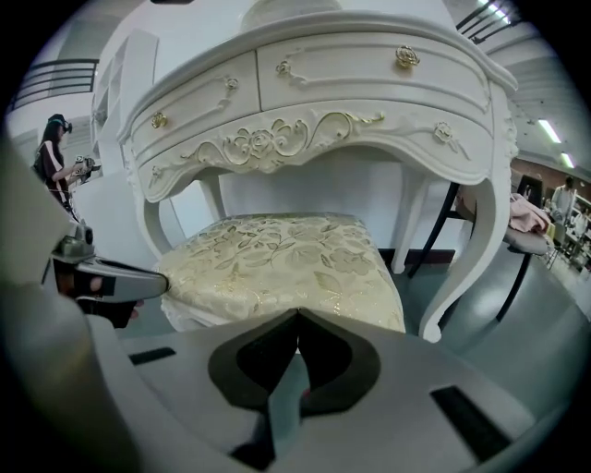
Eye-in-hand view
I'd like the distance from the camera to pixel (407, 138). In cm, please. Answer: 12.7
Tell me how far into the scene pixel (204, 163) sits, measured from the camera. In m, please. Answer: 0.206
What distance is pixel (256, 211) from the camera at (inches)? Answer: 28.3
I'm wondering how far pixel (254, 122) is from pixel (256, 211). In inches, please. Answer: 22.6
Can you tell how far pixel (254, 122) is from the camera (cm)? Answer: 16.7
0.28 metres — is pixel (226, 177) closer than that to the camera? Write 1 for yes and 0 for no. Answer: 0
